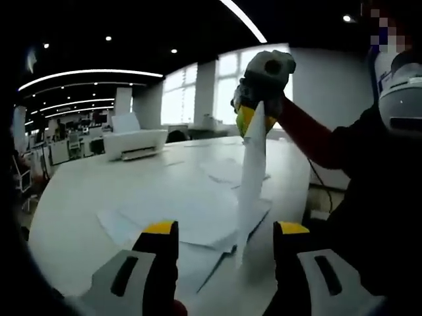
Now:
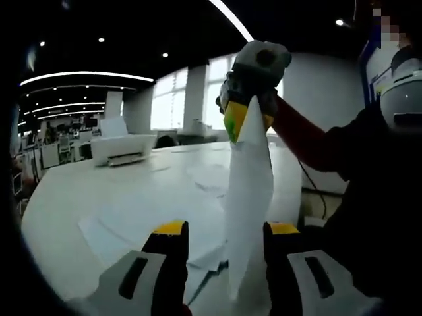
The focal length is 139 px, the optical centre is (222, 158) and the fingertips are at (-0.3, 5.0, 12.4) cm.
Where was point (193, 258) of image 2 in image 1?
[208, 241]
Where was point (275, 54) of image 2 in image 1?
[281, 63]
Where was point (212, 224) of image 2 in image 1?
[226, 213]
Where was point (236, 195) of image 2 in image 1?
[247, 188]
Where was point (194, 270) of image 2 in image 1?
[209, 251]
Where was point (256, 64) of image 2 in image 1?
[265, 73]
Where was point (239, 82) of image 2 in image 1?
[250, 89]
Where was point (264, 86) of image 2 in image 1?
[272, 92]
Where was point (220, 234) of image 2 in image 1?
[234, 222]
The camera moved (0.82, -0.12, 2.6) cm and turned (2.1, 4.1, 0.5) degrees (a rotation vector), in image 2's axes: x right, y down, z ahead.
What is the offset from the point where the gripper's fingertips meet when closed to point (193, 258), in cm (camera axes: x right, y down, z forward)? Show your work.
Same point in image 1: (208, 241)
Lens distortion: too large to triangulate
Estimated depth ≈ 15.9 cm
Right of the camera ≈ -4.3 cm
Down from the camera ≈ 14.5 cm
Offset = (right, down, depth) - fingertips = (-4.3, 14.5, 15.9) - (-0.3, 5.0, 12.4) = (-4.0, 9.5, 3.5) cm
Between the fingers? no
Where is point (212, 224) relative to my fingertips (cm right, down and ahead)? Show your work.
Same point in image 1: (226, 213)
Lens distortion: small
Corrected for the turn = (226, 213) rotated by (-2.1, -4.1, -0.5) degrees = (217, 219)
Shift in x = 217 - 212 = 5 px, too small to triangulate
Estimated depth ≈ 25.5 cm
Right of the camera ≈ -2.1 cm
Down from the camera ≈ 13.2 cm
Offset = (right, down, depth) - fingertips = (-2.1, 13.2, 25.5) - (-0.3, 5.0, 12.4) = (-1.8, 8.2, 13.1) cm
Between the fingers? no
